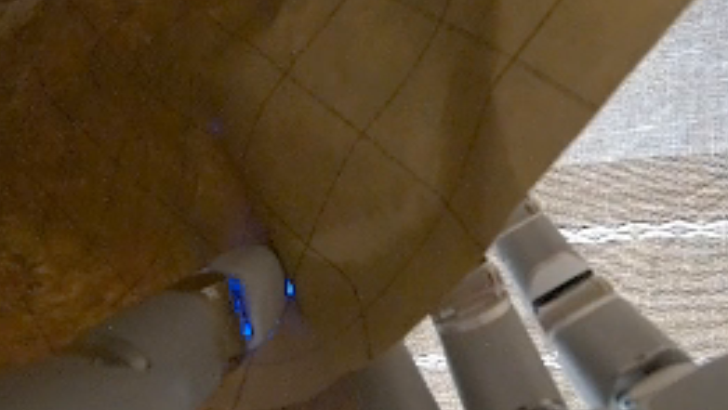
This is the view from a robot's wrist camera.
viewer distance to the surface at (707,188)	47.4 centimetres.
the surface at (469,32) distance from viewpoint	12.0 centimetres.
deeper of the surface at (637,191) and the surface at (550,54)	The surface at (637,191).
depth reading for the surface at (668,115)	47.1 centimetres.
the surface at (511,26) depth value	11.5 centimetres.
